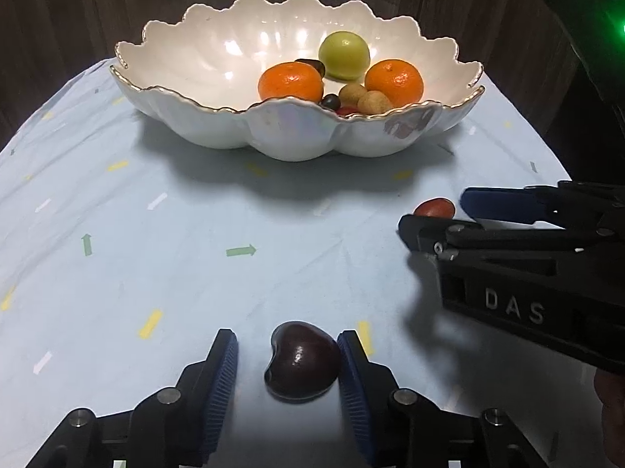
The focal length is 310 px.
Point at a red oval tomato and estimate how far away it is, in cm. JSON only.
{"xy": [440, 207], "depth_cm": 15.5}
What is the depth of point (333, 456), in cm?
10.1
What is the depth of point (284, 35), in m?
0.27
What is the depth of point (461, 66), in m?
0.18
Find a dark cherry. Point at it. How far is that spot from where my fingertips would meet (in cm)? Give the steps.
Where the fingertips would meet: at (285, 341), depth ≈ 13.1 cm
Dark cherry: at (305, 364), depth ≈ 10.3 cm
Ahead = object depth − fingertip depth = 10.3 − 13.1 = -2.8 cm
Right of the fingertips ≈ 0.7 cm
Down from the fingertips ≈ 0.1 cm
Straight-line distance = √(ahead² + right² + down²) = √((-2.8)² + 0.7² + 0.1²) = 2.9 cm
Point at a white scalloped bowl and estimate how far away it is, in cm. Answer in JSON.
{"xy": [193, 75], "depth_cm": 23.9}
